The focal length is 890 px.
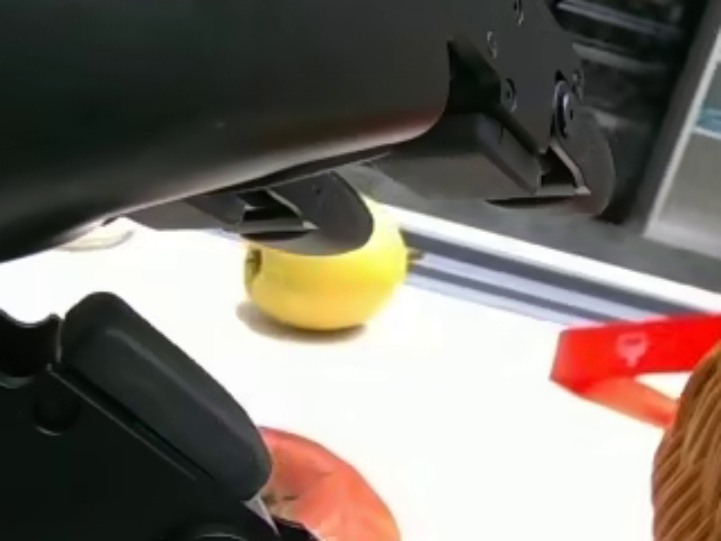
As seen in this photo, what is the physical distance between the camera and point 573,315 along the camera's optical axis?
0.440 meters

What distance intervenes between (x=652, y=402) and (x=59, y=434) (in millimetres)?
297

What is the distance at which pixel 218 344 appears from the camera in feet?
1.136

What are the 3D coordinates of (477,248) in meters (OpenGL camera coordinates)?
(0.063, 0.012, -0.479)

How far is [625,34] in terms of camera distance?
254.1 cm

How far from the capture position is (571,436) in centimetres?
32.7

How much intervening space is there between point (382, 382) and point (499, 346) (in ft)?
0.237

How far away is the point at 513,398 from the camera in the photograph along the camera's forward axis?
1.135ft

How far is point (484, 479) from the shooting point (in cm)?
29.3

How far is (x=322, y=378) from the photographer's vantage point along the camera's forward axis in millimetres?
335

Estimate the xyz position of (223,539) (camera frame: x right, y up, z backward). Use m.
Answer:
(-0.015, -0.029, -0.095)

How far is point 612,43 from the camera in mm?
2550

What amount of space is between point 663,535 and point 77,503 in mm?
151

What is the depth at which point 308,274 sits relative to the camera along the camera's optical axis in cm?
34.7

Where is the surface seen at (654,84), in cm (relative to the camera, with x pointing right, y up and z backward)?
(85.7, 54.2, -258.2)
